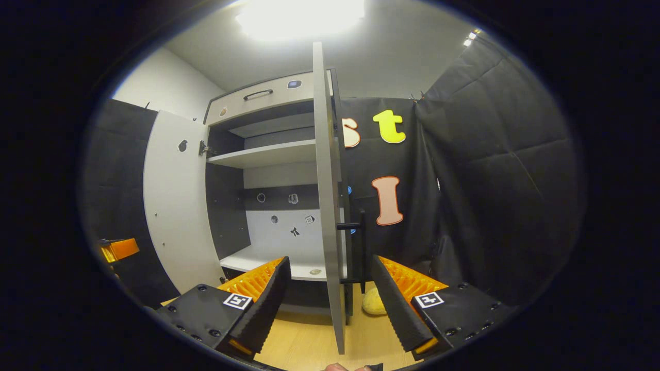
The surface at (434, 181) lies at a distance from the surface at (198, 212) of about 113.2 centimetres.
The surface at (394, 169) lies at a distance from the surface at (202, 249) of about 101.5 centimetres.
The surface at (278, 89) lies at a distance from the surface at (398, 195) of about 81.2 centimetres.
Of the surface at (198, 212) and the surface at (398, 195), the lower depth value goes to the surface at (198, 212).
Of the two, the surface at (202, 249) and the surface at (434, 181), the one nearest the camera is the surface at (202, 249).
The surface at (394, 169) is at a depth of 87.8 centimetres.
